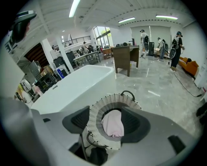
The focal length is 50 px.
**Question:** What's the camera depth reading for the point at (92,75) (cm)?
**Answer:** about 85.2 centimeters

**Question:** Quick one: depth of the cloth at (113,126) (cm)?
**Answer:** about 37.9 centimeters

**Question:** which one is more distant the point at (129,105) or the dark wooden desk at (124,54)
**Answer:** the dark wooden desk at (124,54)

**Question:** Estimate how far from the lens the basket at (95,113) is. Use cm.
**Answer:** about 41.3 centimeters

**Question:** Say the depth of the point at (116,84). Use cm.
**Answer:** about 115.6 centimeters

